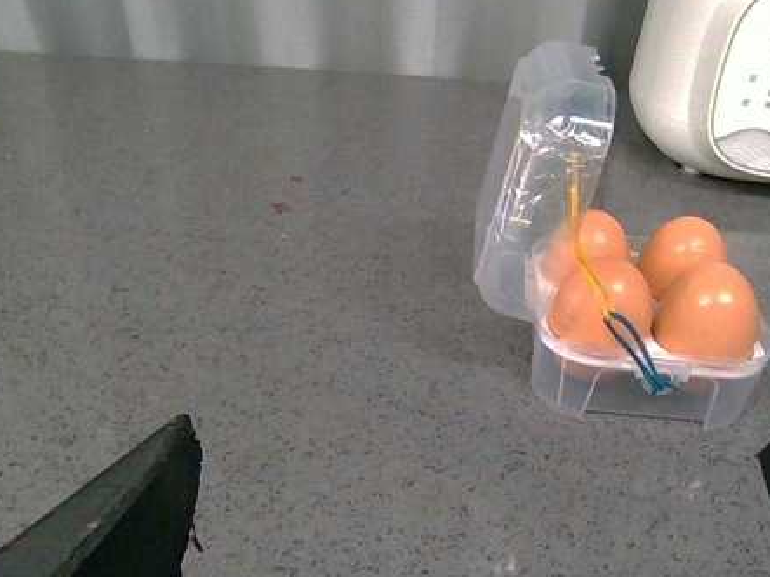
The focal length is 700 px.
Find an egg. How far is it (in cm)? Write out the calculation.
Position in the image: (708, 318)
Opposite edges: (659, 308), (758, 313)
Span in the image = √((758 − 659)² + (313 − 308)²) = 99 px
Real span ≈ 3.9 cm
Depth = focal length × real span / span in the image = 700 × 3.9 / 99 = 27.6 cm
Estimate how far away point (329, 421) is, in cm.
28.6
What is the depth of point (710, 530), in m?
0.25
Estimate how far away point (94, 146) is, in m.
0.54
